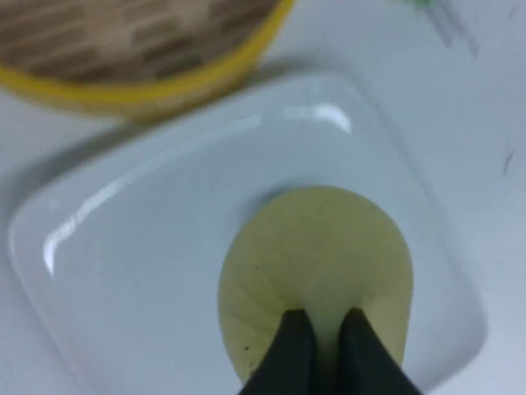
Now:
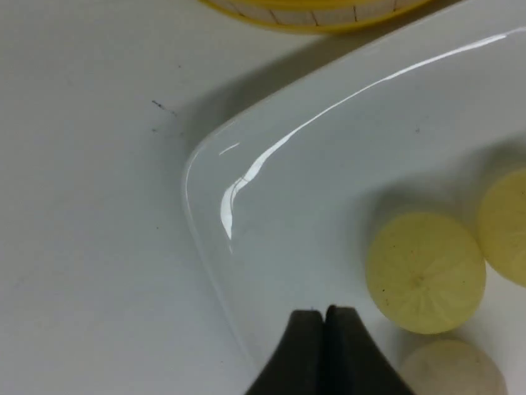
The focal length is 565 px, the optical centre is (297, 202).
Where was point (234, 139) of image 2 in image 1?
[57, 195]
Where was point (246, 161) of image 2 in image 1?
[68, 213]
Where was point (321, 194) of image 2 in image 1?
[138, 237]
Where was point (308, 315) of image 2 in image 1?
on the gripper
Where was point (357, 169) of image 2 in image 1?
[167, 214]
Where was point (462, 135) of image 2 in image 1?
[249, 181]
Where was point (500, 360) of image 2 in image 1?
hidden
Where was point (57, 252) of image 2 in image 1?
out of view
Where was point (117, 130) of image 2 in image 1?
out of view
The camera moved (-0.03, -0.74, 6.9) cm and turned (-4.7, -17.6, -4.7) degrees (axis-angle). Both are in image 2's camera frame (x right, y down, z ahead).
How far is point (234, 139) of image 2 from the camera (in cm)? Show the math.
In image 1: (57, 195)
Lens distortion: small
Without the rotation = (57, 195) rotated by (4.7, 17.6, 4.7) degrees = (246, 139)
Disparity in x = 246 − 234 = 12 px
Pixels from centre = 246 − 297 = -51 px
Depth = (focal length × move right − pixels from centre × move ahead) / disparity = (565 × (-0.03) − (-51) × 6.9) / 12 = (-16.95 − (-351.9)) / 12 = 334.95 / 12 = 27.9 cm
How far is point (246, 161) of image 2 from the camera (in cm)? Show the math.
In image 1: (68, 213)
Lens distortion: small
Without the rotation = (68, 213) rotated by (4.7, 17.6, 4.7) degrees = (254, 156)
Disparity in x = 254 − 246 = 8 px, too small to triangulate
Depth ≈ 28.3 cm
